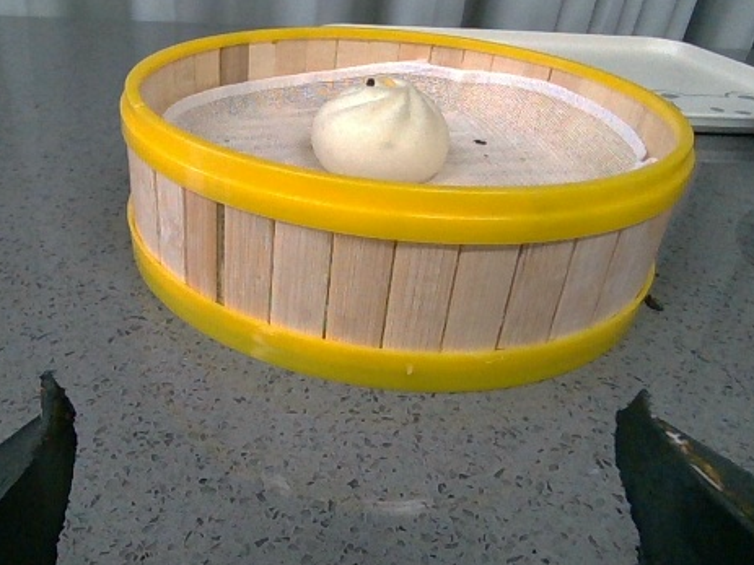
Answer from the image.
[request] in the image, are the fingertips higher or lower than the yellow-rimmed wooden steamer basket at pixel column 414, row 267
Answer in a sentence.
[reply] The fingertips are lower in the image.
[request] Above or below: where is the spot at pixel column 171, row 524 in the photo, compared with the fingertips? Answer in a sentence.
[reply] In the photo, the spot at pixel column 171, row 524 is below the fingertips.
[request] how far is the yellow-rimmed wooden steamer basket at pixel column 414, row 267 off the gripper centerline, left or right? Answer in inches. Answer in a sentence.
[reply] The left/right displacement of the yellow-rimmed wooden steamer basket at pixel column 414, row 267 relative to the tool tip is 1.1 inches to the right.
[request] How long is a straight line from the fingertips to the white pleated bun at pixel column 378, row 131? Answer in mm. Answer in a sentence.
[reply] Measured from the fingertips, the white pleated bun at pixel column 378, row 131 is 178 millimeters away.
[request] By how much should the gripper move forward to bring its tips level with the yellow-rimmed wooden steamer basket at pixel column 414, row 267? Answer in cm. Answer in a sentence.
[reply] Along the gripper's pointing direction, the yellow-rimmed wooden steamer basket at pixel column 414, row 267 lies ahead of the fingertips by 8.1 centimeters.
